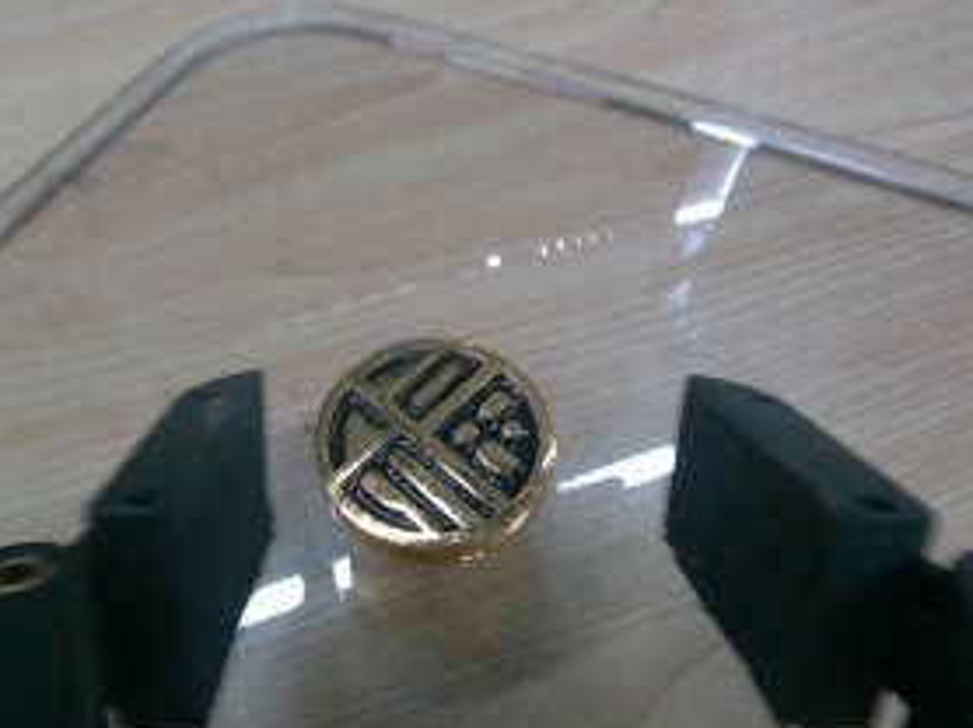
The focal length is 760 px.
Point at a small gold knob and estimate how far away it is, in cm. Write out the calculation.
Position in the image: (435, 446)
Opposite edges: (316, 451), (554, 451)
Span in the image = 554 − 316 = 238 px
True span ≈ 3.2 cm
Depth = focal length × true span ÷ span in the image = 760 × 3.2 ÷ 238 = 10.2 cm
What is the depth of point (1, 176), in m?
0.188
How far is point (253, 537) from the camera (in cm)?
9.4
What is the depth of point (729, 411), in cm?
9.0
